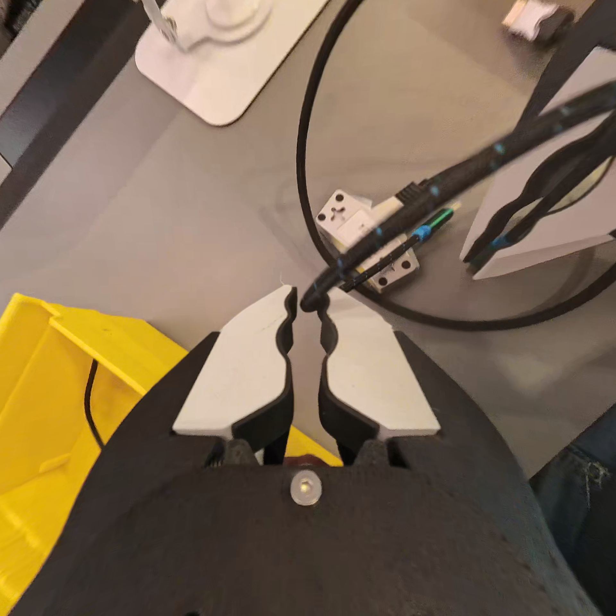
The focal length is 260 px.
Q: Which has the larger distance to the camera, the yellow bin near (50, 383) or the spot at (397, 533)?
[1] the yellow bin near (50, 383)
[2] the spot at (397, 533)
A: 1
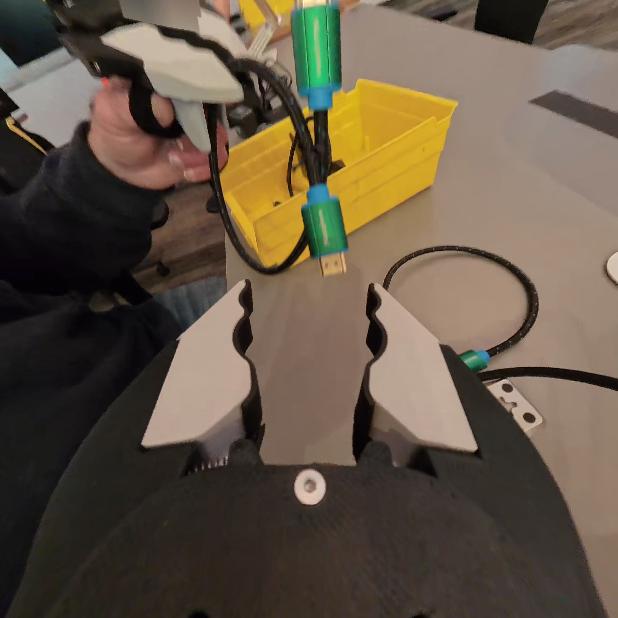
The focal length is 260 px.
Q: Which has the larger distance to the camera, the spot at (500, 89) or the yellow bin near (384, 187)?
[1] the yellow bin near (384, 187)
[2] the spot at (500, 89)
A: 2
